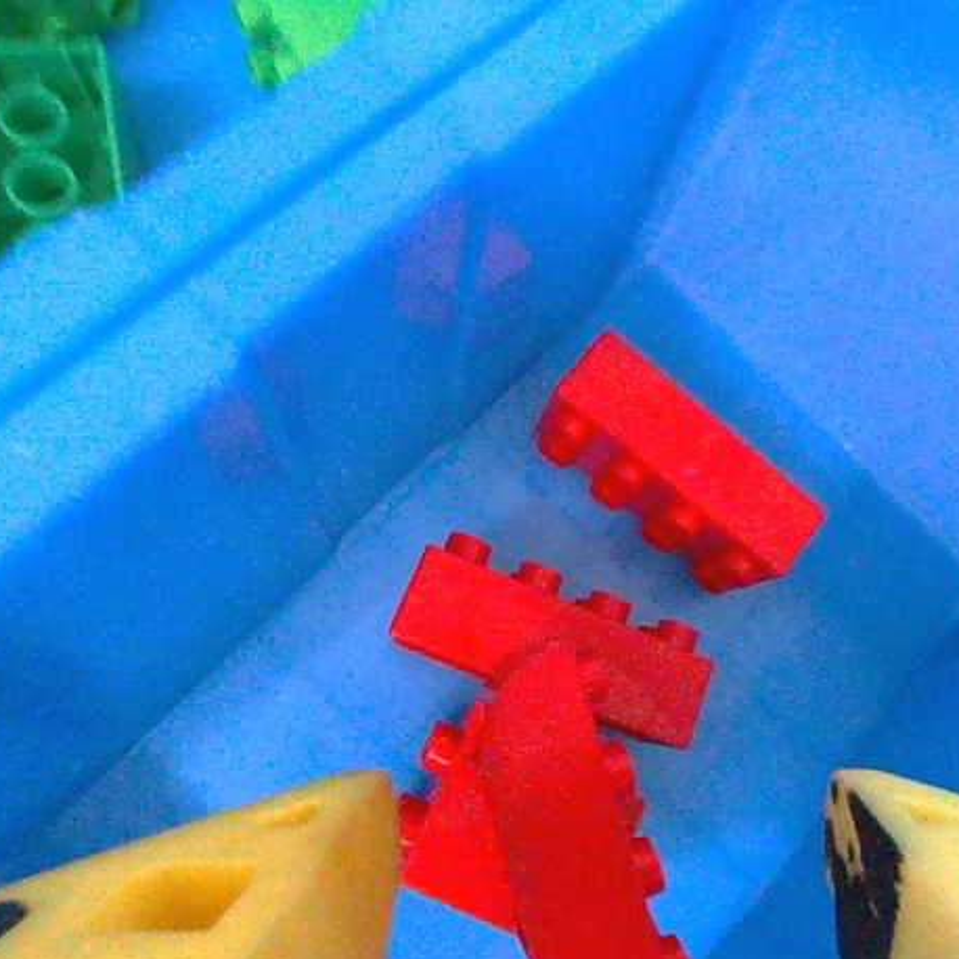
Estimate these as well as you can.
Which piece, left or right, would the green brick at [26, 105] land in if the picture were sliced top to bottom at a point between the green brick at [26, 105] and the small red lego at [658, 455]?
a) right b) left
b
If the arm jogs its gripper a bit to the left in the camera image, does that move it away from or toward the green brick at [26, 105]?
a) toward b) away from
a
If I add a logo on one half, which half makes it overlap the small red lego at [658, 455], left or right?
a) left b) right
b
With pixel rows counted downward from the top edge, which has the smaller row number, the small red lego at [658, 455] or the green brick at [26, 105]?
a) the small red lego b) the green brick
b
